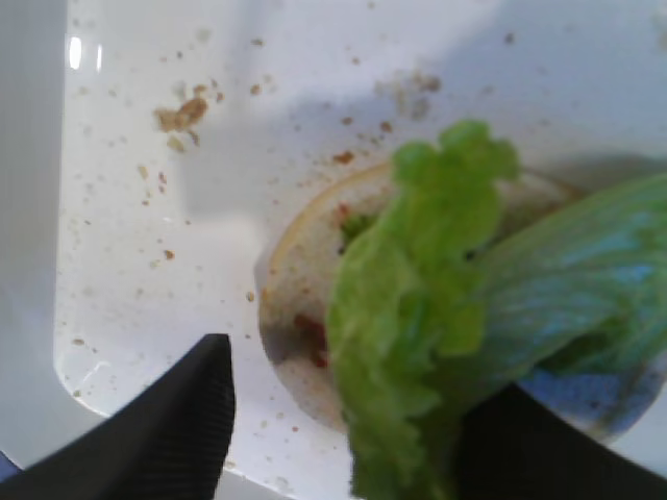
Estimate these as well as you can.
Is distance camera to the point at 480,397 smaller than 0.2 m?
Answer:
yep
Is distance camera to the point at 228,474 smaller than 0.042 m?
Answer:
nope
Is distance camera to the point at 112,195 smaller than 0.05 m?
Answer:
nope
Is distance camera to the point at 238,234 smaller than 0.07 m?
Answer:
nope
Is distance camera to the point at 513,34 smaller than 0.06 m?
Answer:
nope
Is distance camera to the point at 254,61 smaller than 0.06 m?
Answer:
nope
